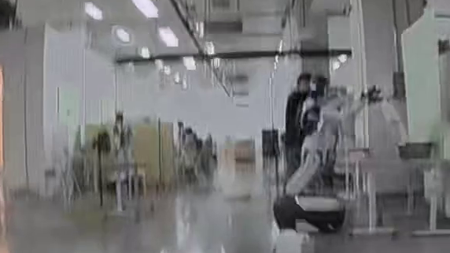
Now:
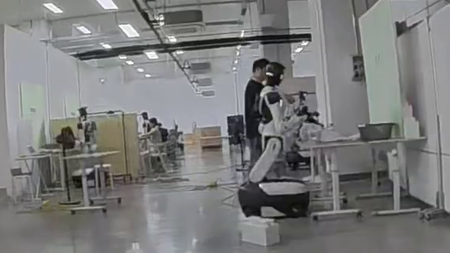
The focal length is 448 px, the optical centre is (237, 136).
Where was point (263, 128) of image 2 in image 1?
[304, 140]
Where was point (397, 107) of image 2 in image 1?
[437, 126]
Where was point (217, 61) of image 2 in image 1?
[254, 74]
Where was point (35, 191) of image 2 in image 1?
[67, 193]
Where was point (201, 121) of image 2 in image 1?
[235, 134]
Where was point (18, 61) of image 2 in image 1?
[57, 62]
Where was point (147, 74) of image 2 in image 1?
[184, 83]
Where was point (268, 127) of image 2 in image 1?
[309, 139]
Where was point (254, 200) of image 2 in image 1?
[289, 214]
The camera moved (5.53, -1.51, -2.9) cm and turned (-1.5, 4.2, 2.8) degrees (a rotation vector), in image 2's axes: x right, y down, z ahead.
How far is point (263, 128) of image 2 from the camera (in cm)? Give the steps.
Match in image 1: (304, 140)
Lens distortion: small
Without the rotation = (304, 140) rotated by (1.5, -4.2, -2.8) degrees = (271, 126)
Shift in x = 271 − 263 = 8 px, too small to triangulate
Depth by eye ≈ 465.0 cm
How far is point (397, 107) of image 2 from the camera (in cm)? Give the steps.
Match in image 1: (437, 126)
Lens distortion: too large to triangulate
Depth by eye ≈ 422.2 cm
